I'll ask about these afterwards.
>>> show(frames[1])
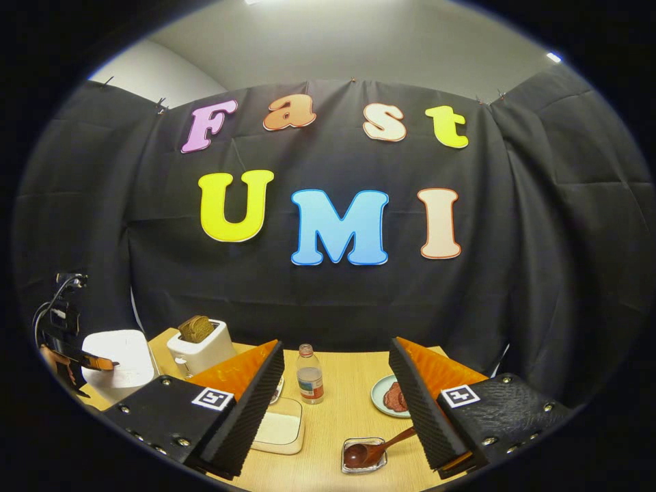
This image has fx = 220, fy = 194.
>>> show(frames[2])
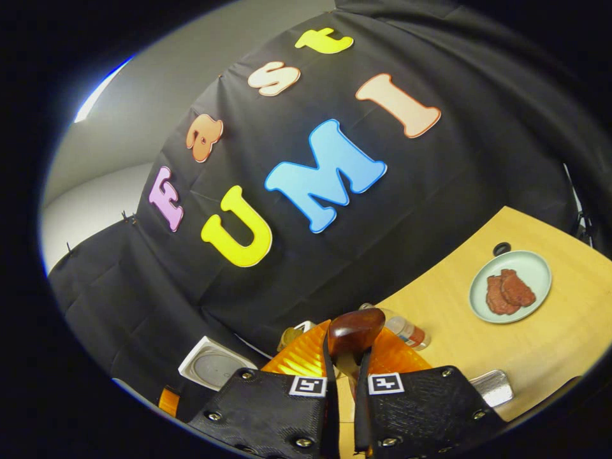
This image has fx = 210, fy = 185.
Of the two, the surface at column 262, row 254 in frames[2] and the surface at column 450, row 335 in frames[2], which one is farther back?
surface at column 262, row 254 in frames[2]

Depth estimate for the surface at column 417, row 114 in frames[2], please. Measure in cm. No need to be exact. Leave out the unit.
50

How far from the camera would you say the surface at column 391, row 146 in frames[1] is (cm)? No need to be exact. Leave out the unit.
78

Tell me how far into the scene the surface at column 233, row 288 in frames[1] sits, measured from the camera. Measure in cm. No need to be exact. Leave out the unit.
79

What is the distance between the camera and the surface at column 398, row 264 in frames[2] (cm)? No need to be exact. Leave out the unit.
65

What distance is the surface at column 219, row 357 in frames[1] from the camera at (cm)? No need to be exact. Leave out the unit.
53

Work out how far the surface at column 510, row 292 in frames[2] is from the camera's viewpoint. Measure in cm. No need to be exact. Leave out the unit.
23

